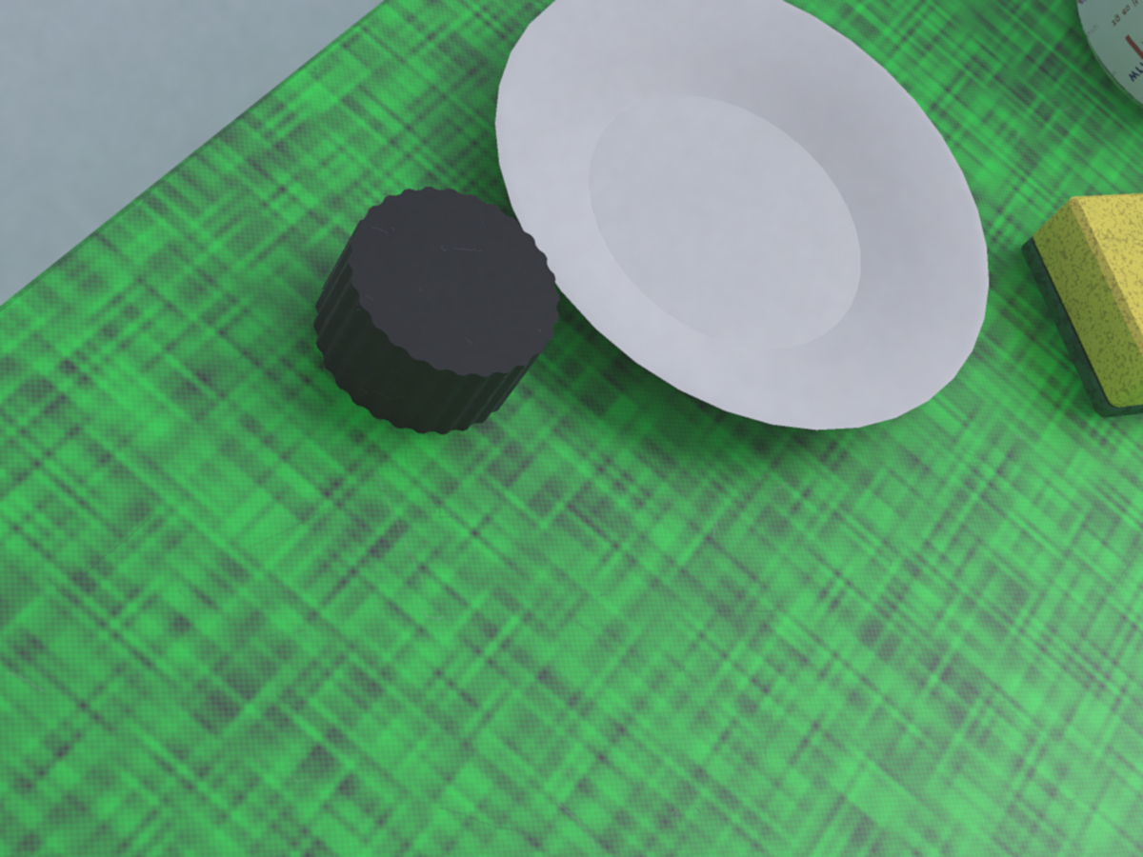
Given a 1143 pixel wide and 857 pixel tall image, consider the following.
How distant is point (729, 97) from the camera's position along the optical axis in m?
0.64

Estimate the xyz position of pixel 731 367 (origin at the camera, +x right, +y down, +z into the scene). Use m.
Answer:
(0.046, -0.017, 0.579)

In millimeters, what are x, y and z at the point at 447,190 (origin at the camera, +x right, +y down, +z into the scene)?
(-33, -63, 542)

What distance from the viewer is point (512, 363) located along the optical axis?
0.52m

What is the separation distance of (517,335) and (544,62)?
4.34 inches

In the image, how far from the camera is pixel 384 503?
0.52 m

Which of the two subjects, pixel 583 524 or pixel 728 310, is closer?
pixel 583 524

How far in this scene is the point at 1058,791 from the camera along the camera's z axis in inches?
22.23

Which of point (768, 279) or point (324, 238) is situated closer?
point (324, 238)

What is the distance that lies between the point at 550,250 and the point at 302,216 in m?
0.07

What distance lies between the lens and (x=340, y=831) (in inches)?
18.71

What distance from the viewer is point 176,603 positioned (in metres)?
0.49

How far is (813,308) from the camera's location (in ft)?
2.01

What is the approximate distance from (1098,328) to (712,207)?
0.424ft

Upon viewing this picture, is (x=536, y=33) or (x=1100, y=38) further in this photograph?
(x=1100, y=38)

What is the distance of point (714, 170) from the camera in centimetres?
62.3

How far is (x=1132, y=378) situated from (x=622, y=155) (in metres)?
0.17
